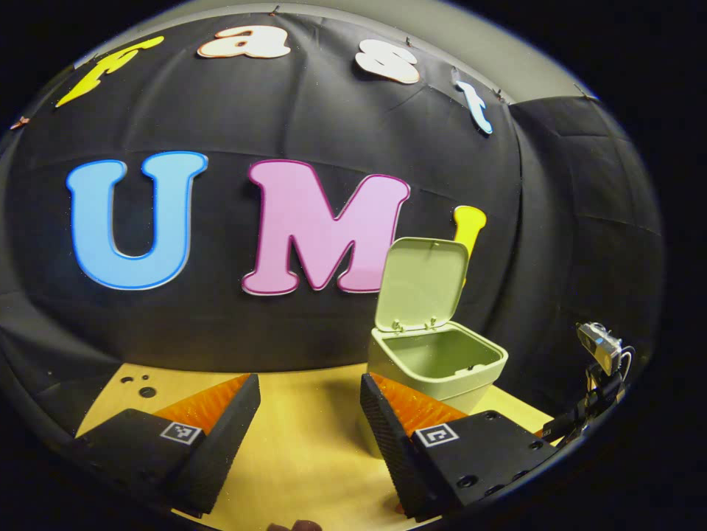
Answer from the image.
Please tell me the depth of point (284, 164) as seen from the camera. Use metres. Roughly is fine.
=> Close to 0.39 m.
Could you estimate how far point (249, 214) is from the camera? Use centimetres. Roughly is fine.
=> I'd say 39 cm.
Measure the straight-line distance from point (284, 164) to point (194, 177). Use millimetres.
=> ~171 mm
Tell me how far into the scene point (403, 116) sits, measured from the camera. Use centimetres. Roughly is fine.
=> Depth: 46 cm.
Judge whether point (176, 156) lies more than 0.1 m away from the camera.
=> Yes
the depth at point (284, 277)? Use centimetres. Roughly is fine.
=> Roughly 45 cm from the viewpoint.
